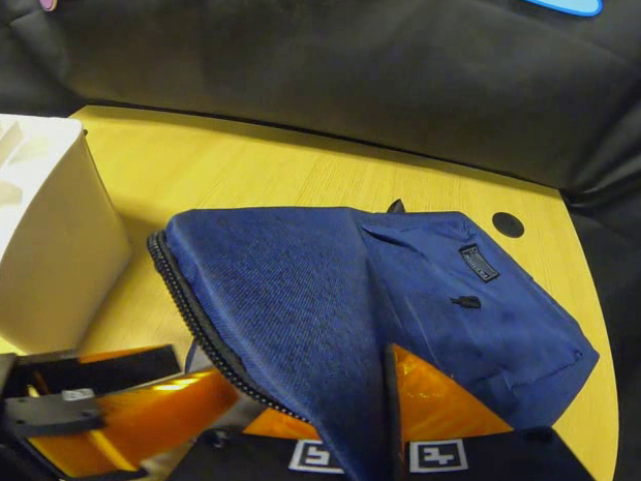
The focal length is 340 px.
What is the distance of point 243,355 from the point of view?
0.11 metres

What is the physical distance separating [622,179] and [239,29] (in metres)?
0.68

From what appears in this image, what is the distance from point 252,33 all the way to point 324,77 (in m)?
0.13

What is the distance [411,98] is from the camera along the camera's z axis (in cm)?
40.9

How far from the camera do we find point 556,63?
0.939 ft

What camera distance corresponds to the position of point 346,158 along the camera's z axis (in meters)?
0.52

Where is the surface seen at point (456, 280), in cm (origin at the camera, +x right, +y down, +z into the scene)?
(13.8, 4.9, 32.0)

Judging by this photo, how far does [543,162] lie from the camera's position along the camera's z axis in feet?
1.40

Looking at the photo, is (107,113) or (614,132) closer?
(614,132)

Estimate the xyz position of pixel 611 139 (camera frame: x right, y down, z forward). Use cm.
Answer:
(43.8, -17.0, 33.9)

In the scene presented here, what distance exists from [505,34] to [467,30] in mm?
48

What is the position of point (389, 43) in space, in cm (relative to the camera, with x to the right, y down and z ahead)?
(7.7, -28.1, 34.5)

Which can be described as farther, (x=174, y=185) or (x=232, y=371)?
(x=174, y=185)

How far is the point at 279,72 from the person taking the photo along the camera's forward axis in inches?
16.74

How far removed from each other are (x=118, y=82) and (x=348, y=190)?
49.8cm

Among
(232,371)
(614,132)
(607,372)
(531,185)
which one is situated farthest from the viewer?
(531,185)

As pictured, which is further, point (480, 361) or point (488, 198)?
point (488, 198)

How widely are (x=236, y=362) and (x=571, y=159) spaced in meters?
0.55

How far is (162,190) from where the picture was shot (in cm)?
43.9

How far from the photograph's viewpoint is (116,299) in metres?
0.31

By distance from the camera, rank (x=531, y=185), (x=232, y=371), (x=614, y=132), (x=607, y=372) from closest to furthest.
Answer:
(x=232, y=371) < (x=607, y=372) < (x=614, y=132) < (x=531, y=185)

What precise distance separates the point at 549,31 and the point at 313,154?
41.0 centimetres

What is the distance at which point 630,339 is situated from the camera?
1.526 ft
